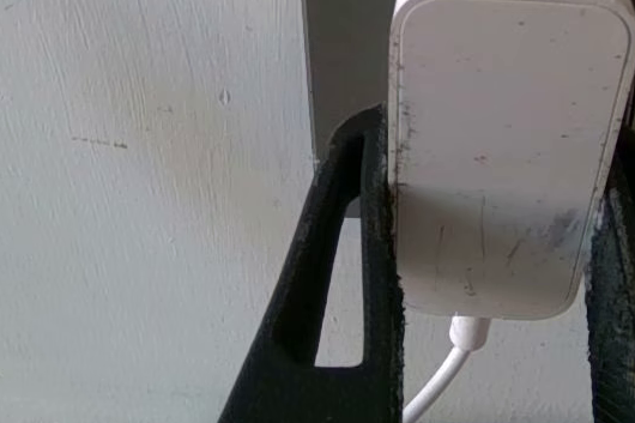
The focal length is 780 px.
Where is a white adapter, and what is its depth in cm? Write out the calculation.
Pixel: (514, 30)
Edge pixels: (390, 82), (628, 93)
Apparent span = sqrt((628 - 390)**2 + (93 - 82)**2) = 238 px
True span ~ 3.1 cm
Distance from the camera = focal length * true span / apparent span = 780 * 3.1 / 238 = 10.2 cm
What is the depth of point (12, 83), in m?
0.180
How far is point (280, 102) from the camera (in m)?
0.174
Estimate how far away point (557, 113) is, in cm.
10.4
